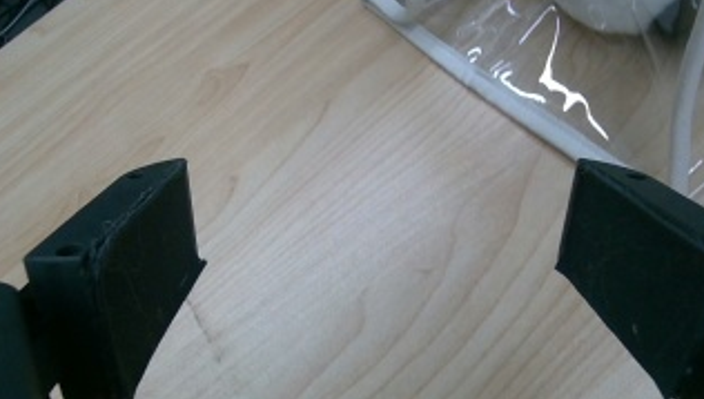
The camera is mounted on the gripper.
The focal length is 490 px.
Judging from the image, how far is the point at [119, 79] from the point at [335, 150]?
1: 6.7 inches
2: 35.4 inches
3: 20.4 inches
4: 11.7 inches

1

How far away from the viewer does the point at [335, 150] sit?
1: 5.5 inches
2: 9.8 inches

2

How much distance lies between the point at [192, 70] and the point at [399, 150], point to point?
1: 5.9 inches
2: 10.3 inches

1

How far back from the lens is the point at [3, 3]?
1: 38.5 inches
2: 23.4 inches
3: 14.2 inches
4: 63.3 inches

4

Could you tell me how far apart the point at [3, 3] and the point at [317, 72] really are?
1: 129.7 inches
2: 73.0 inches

2

